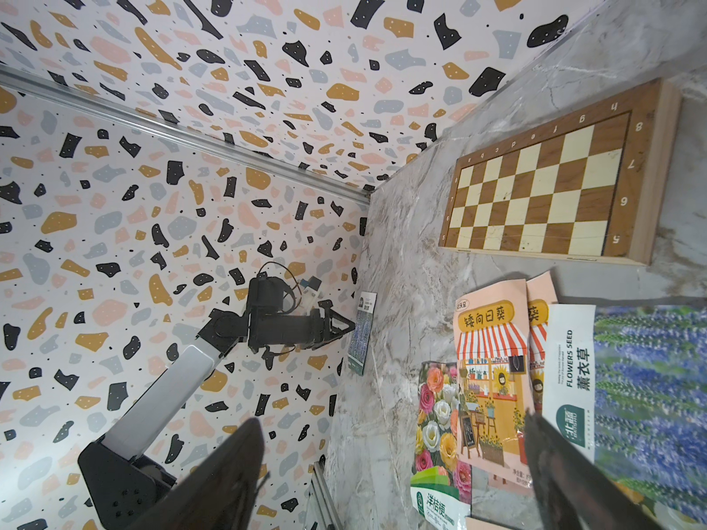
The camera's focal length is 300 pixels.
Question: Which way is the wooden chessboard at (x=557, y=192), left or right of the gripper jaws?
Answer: right

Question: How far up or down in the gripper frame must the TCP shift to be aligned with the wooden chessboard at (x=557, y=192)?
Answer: 2.4 centimetres up

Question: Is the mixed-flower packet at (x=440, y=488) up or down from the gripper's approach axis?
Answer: down

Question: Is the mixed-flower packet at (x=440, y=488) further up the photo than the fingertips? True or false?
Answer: false

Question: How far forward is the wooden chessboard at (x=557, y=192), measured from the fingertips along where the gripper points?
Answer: 19.6 centimetres

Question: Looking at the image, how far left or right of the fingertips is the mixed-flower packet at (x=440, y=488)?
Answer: 5.3 centimetres right

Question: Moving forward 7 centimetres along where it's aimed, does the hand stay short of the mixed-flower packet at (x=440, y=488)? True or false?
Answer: true

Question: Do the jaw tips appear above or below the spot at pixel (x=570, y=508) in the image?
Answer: above

